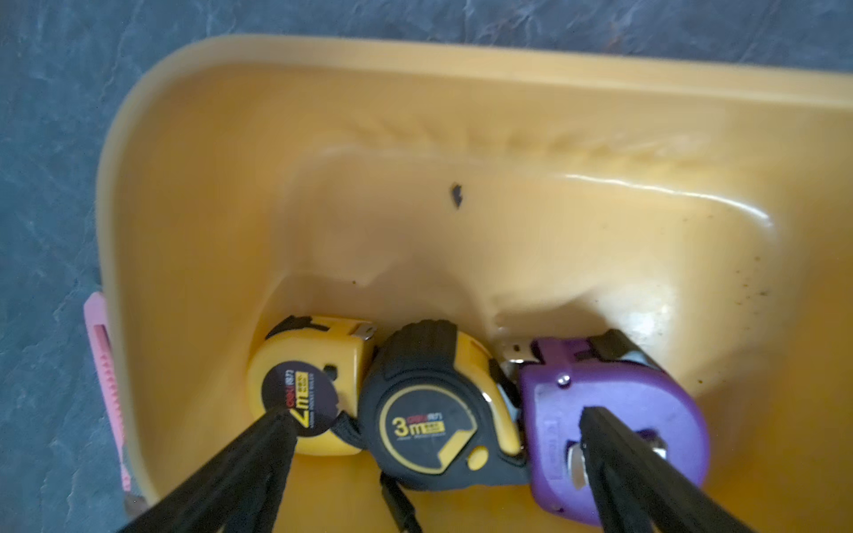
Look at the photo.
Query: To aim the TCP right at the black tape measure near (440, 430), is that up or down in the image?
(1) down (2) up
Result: 1
